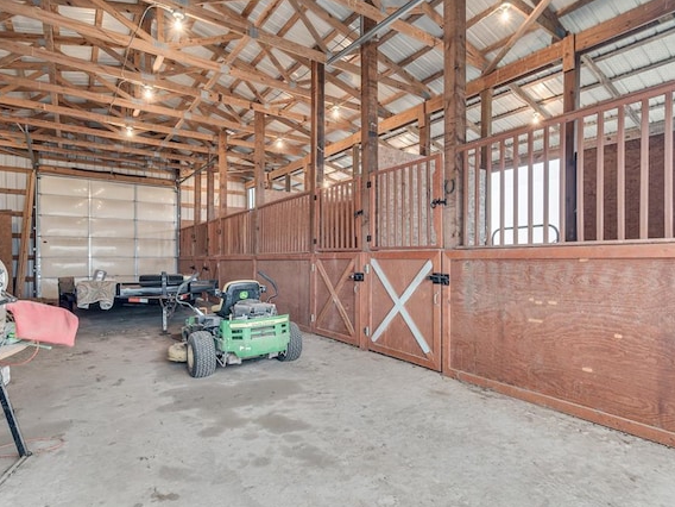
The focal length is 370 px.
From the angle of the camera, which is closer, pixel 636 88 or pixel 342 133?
pixel 636 88

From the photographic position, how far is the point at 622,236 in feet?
8.67

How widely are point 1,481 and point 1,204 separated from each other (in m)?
13.6

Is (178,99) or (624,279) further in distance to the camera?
(178,99)

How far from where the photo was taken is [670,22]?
5.00 meters

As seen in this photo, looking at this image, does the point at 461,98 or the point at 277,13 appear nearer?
the point at 461,98

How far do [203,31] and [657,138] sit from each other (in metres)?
8.49

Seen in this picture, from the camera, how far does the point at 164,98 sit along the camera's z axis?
332 inches

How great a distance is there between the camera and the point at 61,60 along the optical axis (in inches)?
255

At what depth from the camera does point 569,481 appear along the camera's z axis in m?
2.00

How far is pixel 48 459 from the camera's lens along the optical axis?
2.35 meters

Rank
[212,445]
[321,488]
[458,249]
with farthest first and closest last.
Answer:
1. [458,249]
2. [212,445]
3. [321,488]

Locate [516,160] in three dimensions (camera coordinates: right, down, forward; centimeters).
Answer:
(169, -88, 344)

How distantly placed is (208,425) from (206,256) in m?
9.09

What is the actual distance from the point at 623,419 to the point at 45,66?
36.3 feet

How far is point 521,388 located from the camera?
3.23m

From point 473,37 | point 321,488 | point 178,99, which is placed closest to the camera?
point 321,488

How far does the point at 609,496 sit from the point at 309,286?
4.97m

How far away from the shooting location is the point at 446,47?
167 inches

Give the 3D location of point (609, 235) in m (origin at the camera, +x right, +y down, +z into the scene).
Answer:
(3.29, -0.22, 4.36)

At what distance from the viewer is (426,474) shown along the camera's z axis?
2097 mm

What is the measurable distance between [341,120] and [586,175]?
651cm

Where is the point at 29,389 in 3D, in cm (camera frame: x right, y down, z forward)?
(-296, 131, 371)
